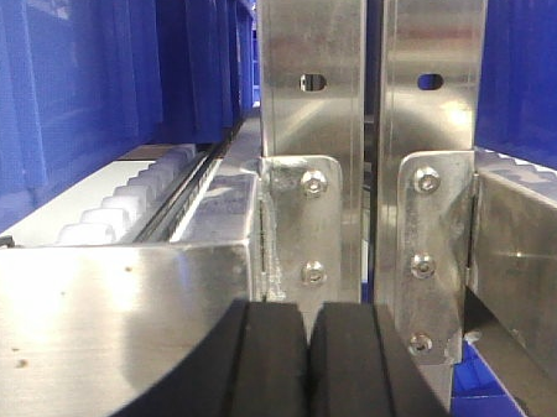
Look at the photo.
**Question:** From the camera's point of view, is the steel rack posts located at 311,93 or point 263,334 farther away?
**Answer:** the steel rack posts located at 311,93

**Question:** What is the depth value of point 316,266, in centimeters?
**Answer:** 30.3 centimeters

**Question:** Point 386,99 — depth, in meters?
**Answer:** 0.284 meters

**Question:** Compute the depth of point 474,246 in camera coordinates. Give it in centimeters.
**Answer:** 30.0 centimeters

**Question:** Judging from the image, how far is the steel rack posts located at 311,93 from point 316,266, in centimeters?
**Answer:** 8.5 centimeters

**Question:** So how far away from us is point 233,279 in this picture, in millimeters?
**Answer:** 182 millimeters

